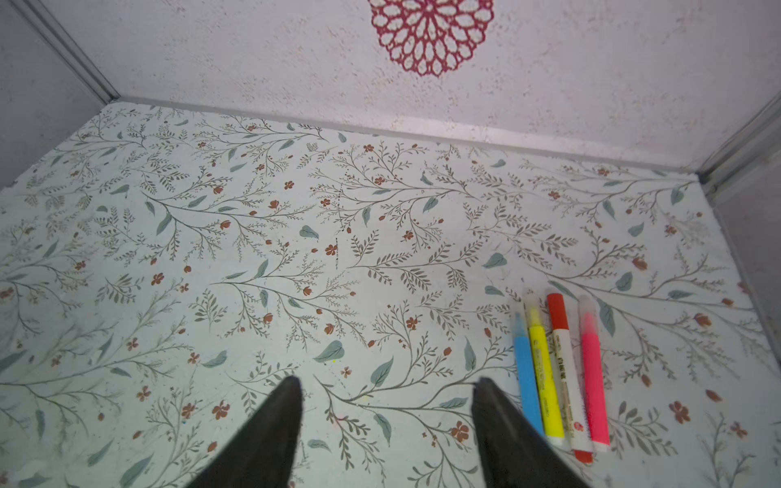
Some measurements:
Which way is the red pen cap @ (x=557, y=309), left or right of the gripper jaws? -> right
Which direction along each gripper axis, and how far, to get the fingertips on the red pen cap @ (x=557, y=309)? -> 0.190 m right, 0.114 m down, 0.171 m forward
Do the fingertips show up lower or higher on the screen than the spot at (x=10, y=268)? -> lower
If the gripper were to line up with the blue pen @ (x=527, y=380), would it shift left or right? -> right
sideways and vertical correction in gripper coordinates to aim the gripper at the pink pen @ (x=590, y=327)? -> 0.217 m right, 0.123 m down
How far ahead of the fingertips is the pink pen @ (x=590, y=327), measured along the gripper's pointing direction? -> 0.154 m
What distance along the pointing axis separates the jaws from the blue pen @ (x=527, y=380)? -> 0.117 m
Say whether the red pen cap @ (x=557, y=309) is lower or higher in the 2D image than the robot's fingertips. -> higher
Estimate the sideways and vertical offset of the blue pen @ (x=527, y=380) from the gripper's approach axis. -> 0.139 m right, 0.150 m down
